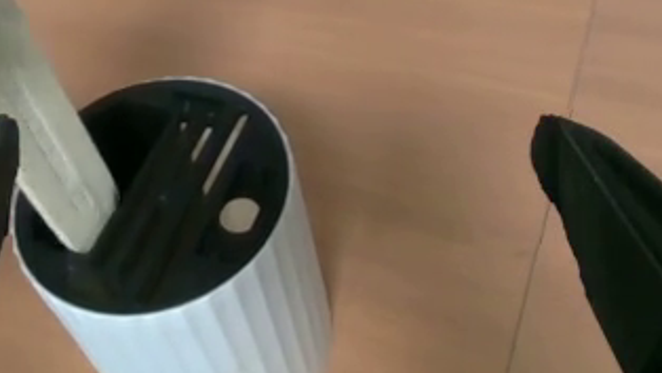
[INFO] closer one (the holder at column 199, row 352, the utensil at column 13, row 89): The utensil.
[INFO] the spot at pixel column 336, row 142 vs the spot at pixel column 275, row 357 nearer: The spot at pixel column 275, row 357.
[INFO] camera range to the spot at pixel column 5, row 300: 54.1 centimeters.
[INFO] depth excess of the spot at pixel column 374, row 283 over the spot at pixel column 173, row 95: 16.2 centimeters.
